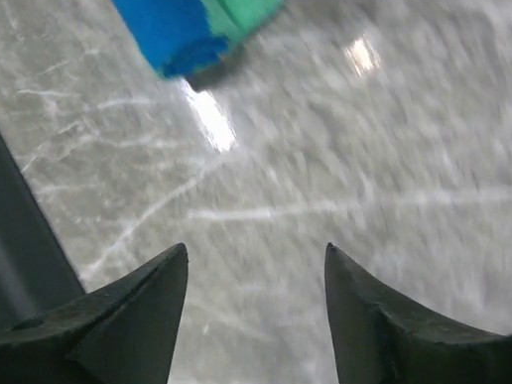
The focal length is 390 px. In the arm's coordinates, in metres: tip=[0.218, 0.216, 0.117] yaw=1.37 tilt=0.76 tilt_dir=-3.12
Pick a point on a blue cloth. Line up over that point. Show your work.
Blue cloth: at (162, 9)
Where the gripper would land: (295, 213)
Gap right in the image ≈ -0.063 m
Gap up in the image ≈ 0.114 m
Image right, in the arm's axes = (cos(yaw), sin(yaw)) = (cos(1.37), sin(1.37)) = (0.199, 0.980)
Image up, in the arm's axes = (-sin(yaw), cos(yaw)) = (-0.980, 0.199)
Move = gap right × image right + gap up × image up = -0.063 × (0.199, 0.980) + 0.114 × (-0.980, 0.199) = (-0.124, -0.039) m
Goal = tip + move = (0.218, 0.216) + (-0.124, -0.039) = (0.094, 0.177) m
Distance to move = √((-0.124)² + (-0.039)²) = 0.130 m
Already lined up (within 0.02 m)? 0.130 ≥ 0.02, so no
